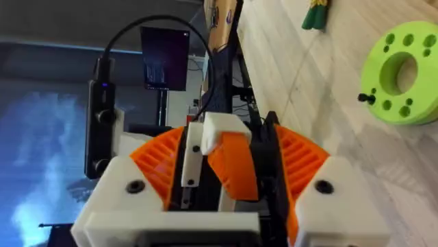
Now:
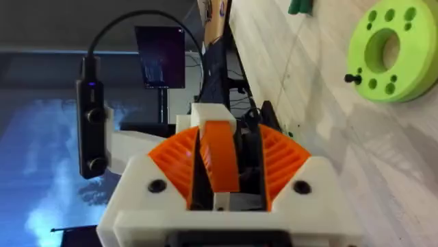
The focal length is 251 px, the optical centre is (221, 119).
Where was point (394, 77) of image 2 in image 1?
[410, 100]
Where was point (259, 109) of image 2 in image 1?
[263, 119]
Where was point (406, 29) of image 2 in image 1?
[424, 55]
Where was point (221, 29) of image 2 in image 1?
[227, 36]
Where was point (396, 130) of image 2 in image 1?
[407, 152]
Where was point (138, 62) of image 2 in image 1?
[141, 62]
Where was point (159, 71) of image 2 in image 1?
[161, 72]
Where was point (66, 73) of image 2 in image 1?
[67, 68]
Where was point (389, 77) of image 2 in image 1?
[405, 100]
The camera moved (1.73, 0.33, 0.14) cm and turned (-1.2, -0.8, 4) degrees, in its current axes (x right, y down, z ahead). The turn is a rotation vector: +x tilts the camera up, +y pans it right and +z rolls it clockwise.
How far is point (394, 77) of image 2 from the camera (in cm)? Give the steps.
In image 1: (410, 100)
Lens distortion: small
Without the rotation = (410, 100) rotated by (1.2, 0.8, -4) degrees = (414, 81)
Shift in x = 414 - 394 = 20 px
Pixels from centre = 414 - 221 = 193 px
Depth = (focal length * move right - pixels from centre * move ahead) / shift = (251 * 1.73 - 193 * 0.14) / 20 = (434.23 - 27.02) / 20 = 407.21 / 20 = 20.4 cm
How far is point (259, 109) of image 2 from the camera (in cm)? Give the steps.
In image 1: (263, 119)
Lens distortion: small
Without the rotation = (263, 119) rotated by (1.2, 0.8, -4) degrees = (266, 111)
Shift in x = 266 - 259 = 7 px, too small to triangulate
Depth by eye ~ 56.0 cm
